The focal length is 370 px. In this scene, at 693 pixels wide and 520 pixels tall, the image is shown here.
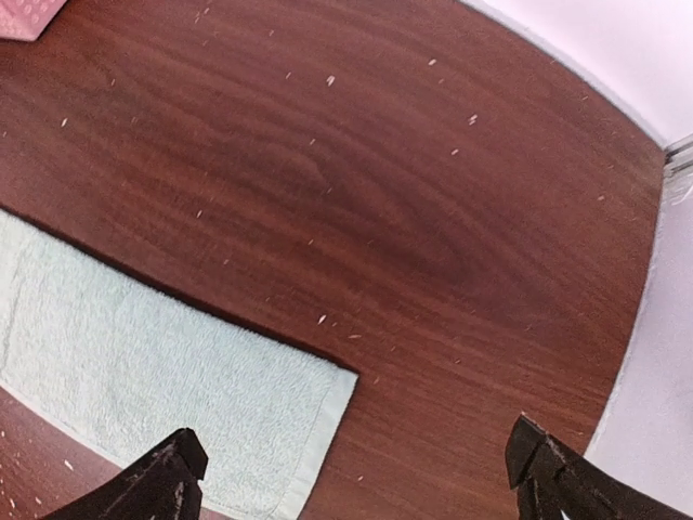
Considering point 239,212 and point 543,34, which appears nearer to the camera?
point 239,212

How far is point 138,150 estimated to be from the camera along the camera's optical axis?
22.9cm

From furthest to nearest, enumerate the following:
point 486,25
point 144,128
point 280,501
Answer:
point 486,25, point 144,128, point 280,501

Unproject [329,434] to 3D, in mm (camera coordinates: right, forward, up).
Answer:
(-14, 217, -114)

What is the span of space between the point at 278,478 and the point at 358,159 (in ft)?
0.727

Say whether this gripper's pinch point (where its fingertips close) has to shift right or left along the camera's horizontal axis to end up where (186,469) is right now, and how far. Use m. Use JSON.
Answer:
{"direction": "left", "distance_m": 0.047}

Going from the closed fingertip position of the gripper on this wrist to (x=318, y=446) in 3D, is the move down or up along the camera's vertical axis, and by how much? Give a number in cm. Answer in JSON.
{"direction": "down", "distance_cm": 6.7}

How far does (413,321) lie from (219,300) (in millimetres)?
125

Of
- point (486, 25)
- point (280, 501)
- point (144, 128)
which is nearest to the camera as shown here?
point (280, 501)

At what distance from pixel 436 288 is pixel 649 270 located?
0.729ft

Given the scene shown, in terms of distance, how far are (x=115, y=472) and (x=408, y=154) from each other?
31.5 cm

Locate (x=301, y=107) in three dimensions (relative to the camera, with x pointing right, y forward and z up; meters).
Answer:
(-0.036, 0.247, 0.107)

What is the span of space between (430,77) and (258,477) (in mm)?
317

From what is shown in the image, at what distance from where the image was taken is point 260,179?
9.30 inches

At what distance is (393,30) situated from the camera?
266 mm

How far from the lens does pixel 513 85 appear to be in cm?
27.2

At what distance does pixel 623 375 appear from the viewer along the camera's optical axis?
9.70 inches

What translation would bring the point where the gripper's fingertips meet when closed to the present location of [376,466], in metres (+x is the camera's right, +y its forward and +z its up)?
(0.015, 0.126, -0.084)

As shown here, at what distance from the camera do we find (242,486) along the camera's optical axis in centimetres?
20.5

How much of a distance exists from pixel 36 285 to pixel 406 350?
0.277 meters

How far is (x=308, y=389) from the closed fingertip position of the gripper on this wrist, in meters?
0.134

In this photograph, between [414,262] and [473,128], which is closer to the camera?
[414,262]

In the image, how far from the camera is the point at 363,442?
220 millimetres

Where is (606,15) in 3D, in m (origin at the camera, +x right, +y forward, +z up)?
(0.240, 0.234, 0.228)

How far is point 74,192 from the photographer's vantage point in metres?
0.220

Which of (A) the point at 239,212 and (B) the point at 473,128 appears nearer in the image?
(A) the point at 239,212

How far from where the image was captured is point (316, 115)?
247mm
